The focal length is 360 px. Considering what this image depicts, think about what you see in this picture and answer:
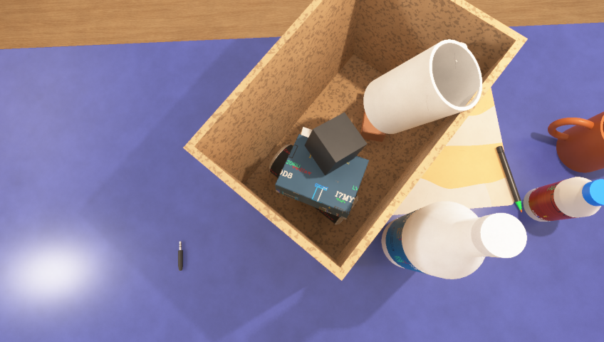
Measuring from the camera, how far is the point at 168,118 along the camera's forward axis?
60.6 cm

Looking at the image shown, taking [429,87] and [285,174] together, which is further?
[285,174]

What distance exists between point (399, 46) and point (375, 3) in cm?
7.2

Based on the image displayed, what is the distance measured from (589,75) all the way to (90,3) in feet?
6.117

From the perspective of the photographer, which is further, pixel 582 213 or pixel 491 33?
pixel 582 213

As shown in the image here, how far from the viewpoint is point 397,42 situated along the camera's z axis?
1.619ft

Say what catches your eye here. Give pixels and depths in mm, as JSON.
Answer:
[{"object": "bottle", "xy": [451, 239], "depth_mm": 300}, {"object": "box", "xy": [319, 186], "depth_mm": 430}, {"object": "mug", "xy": [580, 142], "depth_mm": 497}]

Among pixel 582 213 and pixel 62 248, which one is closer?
pixel 582 213

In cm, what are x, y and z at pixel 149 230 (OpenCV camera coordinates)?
(-24.1, 9.4, 56.7)

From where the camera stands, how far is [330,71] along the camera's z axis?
1.835 feet

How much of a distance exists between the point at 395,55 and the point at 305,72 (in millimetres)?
144

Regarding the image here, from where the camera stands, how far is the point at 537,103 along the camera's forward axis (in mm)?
567

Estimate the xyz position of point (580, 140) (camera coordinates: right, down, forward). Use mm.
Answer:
(387, -43, 496)

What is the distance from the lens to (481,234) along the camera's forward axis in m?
0.243

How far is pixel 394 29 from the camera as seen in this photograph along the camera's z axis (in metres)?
0.473

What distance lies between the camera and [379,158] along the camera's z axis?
56.2cm

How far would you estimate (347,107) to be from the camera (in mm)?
584

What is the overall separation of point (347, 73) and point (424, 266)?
35.8 cm
